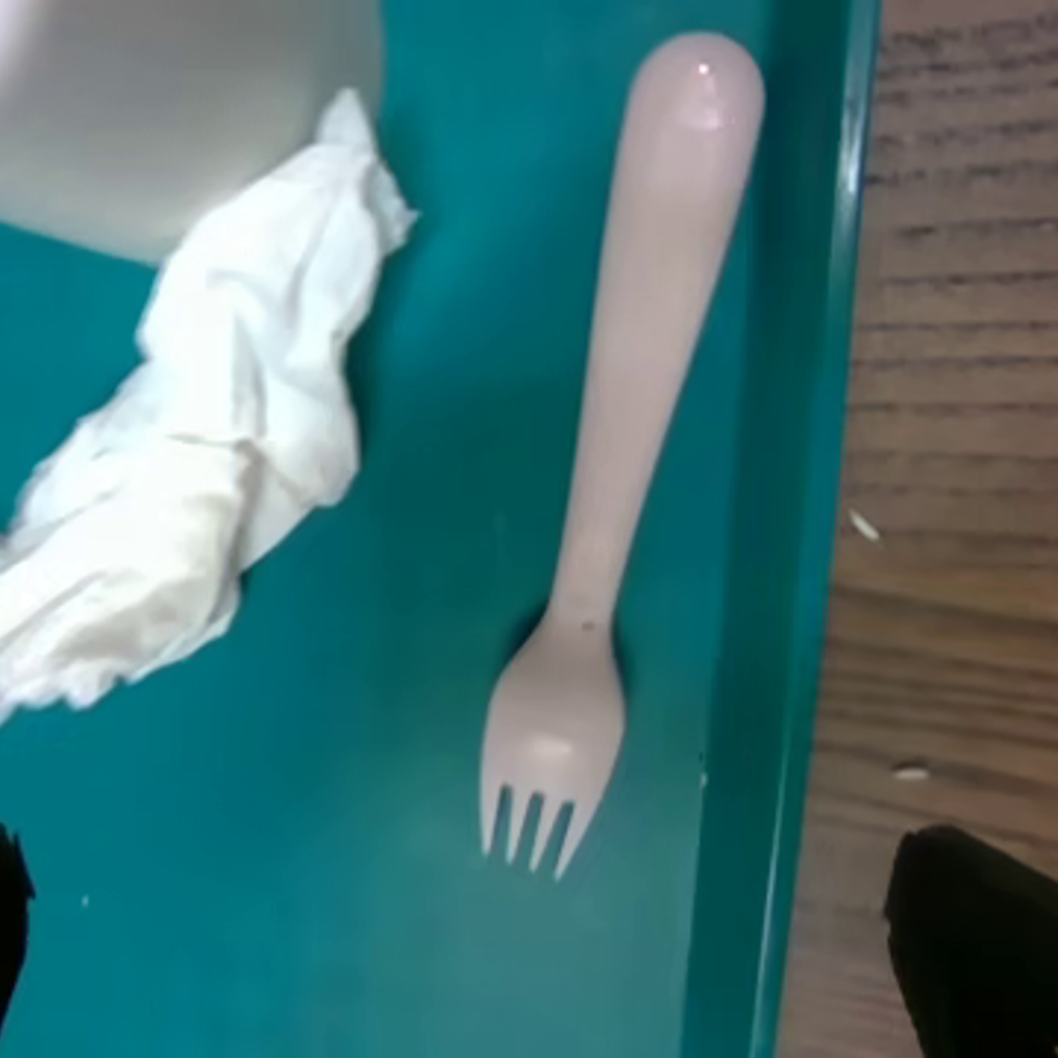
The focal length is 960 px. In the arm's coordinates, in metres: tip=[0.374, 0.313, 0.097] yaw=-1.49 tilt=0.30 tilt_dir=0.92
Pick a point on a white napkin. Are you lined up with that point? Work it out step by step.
White napkin: at (201, 465)
Where the gripper would land: (563, 606)
Gap right in the image ~ -0.067 m
Gap up in the image ~ 0.026 m
Image right, in the arm's axes = (cos(yaw), sin(yaw)) = (cos(-1.49), sin(-1.49)) = (0.081, -0.997)
Image up, in the arm's axes = (-sin(yaw), cos(yaw)) = (0.997, 0.081)
Move = gap right * image right + gap up * image up = -0.067 * (0.081, -0.997) + 0.026 * (0.997, 0.081) = (0.020, 0.069) m
Goal = tip + move = (0.374, 0.313) + (0.020, 0.069) = (0.394, 0.382) m
Distance to move = sqrt(0.020**2 + 0.069**2) = 0.072 m
Lined up (within 0.02 m)? 0.072 >= 0.02, so no
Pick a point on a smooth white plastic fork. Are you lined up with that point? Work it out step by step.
Smooth white plastic fork: at (695, 101)
Where the gripper would land: (563, 606)
Gap right in the image ~ 0.019 m
Gap up in the image ~ 0.088 m
Image right, in the arm's axes = (cos(yaw), sin(yaw)) = (cos(-1.49), sin(-1.49)) = (0.081, -0.997)
Image up, in the arm's axes = (-sin(yaw), cos(yaw)) = (0.997, 0.081)
Move = gap right * image right + gap up * image up = 0.019 * (0.081, -0.997) + 0.088 * (0.997, 0.081) = (0.089, -0.012) m
Goal = tip + move = (0.374, 0.313) + (0.089, -0.012) = (0.463, 0.301) m
Distance to move = sqrt(0.089**2 + (-0.012)**2) = 0.090 m
Lined up (within 0.02 m)? 0.090 >= 0.02, so no
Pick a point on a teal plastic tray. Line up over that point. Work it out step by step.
Teal plastic tray: at (277, 912)
Where the gripper would land: (563, 606)
Gap right in the image ~ -0.064 m
Gap up in the image ~ -0.080 m
Image right, in the arm's axes = (cos(yaw), sin(yaw)) = (cos(-1.49), sin(-1.49)) = (0.081, -0.997)
Image up, in the arm's axes = (-sin(yaw), cos(yaw)) = (0.997, 0.081)
Move = gap right * image right + gap up * image up = -0.064 * (0.081, -0.997) + (-0.080) * (0.997, 0.081) = (-0.085, 0.057) m
Goal = tip + move = (0.374, 0.313) + (-0.085, 0.057) = (0.289, 0.370) m
Distance to move = sqrt((-0.085)**2 + 0.057**2) = 0.102 m
Lined up before the move (within 0.02 m)? 0.102 >= 0.02, so no
